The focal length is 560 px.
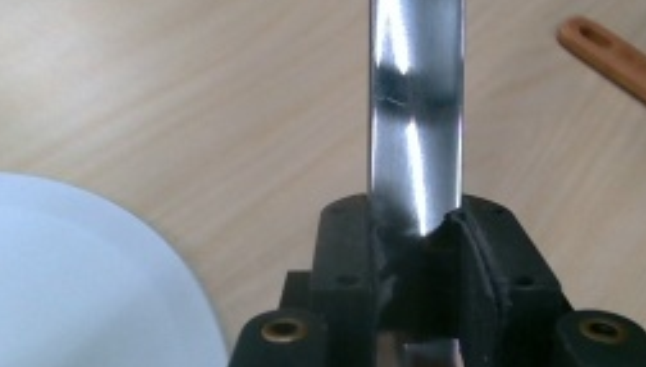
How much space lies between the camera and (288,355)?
2.59 inches

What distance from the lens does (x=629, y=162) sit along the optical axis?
0.241 metres

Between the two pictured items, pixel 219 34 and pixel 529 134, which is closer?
pixel 529 134

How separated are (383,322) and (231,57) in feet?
0.677

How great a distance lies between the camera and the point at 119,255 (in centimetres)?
19.7

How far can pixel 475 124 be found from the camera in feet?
0.830

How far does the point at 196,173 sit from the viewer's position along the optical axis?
232 millimetres

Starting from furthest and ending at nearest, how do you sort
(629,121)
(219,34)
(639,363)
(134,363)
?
(219,34), (629,121), (134,363), (639,363)

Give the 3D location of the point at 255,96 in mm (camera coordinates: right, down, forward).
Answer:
(-31, -40, 260)

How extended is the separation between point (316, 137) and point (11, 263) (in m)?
0.125

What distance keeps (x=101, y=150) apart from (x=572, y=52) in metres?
0.235

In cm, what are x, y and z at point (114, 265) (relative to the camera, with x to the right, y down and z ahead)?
(-7.2, 2.8, 19.5)

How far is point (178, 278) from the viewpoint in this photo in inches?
7.56

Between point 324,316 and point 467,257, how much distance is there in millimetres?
29

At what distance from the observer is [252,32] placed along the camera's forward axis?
0.288 meters

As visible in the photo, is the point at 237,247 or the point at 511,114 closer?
the point at 237,247

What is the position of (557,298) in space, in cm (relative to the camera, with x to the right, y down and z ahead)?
(3.2, 1.6, 7.4)

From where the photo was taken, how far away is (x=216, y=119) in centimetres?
25.0

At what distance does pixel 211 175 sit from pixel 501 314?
0.173 m

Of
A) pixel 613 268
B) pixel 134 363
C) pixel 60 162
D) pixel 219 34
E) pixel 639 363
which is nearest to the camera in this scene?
pixel 639 363

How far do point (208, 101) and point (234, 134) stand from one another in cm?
2.4

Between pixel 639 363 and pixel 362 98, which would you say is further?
pixel 362 98

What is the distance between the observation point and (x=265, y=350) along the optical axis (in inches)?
2.63
